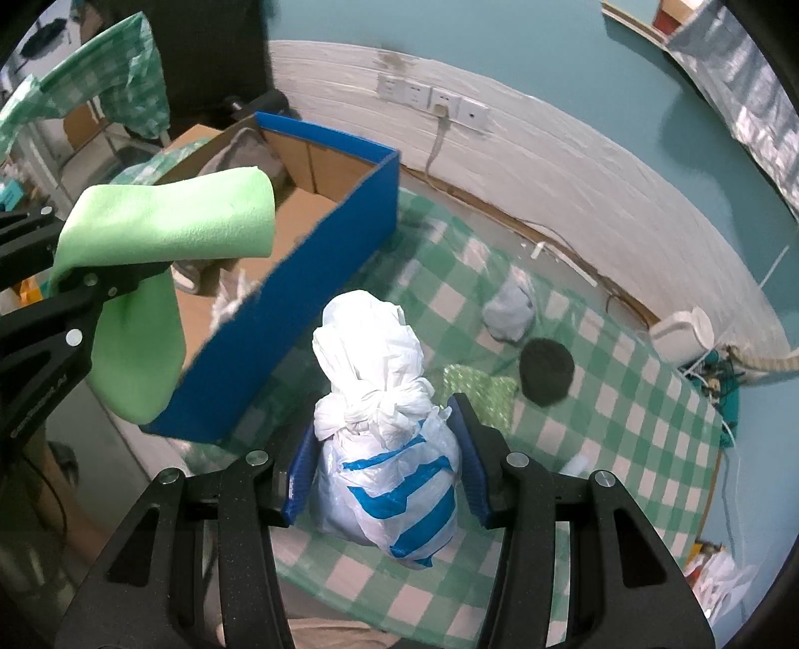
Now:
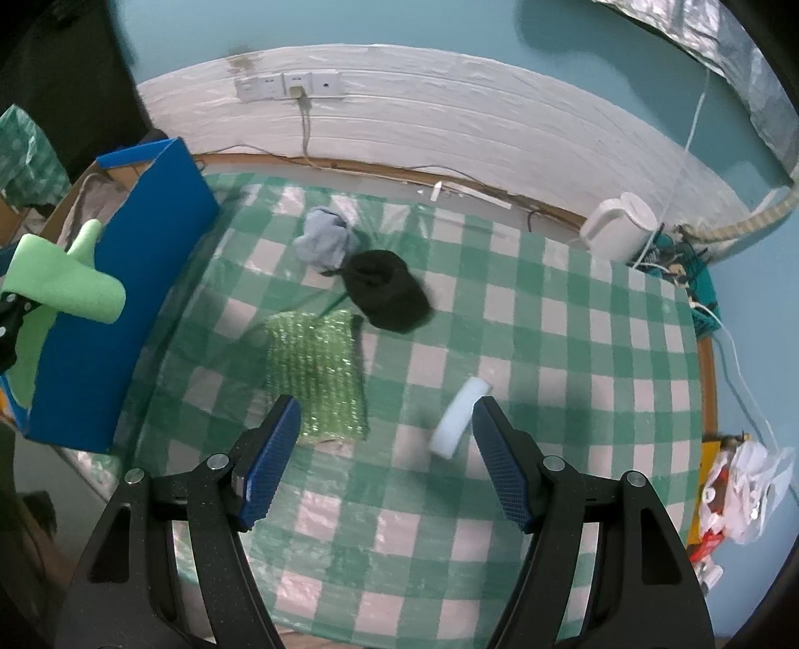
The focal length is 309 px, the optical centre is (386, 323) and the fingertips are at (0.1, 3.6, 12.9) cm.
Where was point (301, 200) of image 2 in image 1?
[483, 257]
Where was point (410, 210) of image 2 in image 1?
[569, 303]
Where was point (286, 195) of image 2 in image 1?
[470, 246]
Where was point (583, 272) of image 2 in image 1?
[663, 388]
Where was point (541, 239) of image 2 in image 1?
[645, 354]
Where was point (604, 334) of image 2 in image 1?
[661, 440]
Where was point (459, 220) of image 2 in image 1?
[599, 324]
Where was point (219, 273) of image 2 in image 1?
[403, 304]
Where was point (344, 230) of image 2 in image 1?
[531, 312]
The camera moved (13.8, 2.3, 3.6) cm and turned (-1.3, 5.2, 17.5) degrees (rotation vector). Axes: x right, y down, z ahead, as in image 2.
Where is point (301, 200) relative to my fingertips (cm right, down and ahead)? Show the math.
Match in image 1: (483, 257)
Lens distortion: too large to triangulate
Depth by eye ≈ 29.4 cm
Right of the camera ≈ -8.8 cm
Down from the camera ≈ -12.7 cm
Offset = (right, down, depth) - fingertips = (-8.8, -12.7, 29.4) - (0.1, 3.6, 12.9) = (-8.9, -16.3, 16.5) cm
Between the fingers? no
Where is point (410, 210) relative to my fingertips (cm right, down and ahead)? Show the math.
Match in image 1: (569, 303)
Lens distortion: too large to triangulate
Depth by eye ≈ 28.7 cm
Right of the camera ≈ 2.4 cm
Down from the camera ≈ -11.0 cm
Offset = (right, down, depth) - fingertips = (2.4, -11.0, 28.7) - (0.1, 3.6, 12.9) = (2.3, -14.6, 15.8) cm
Between the fingers? no
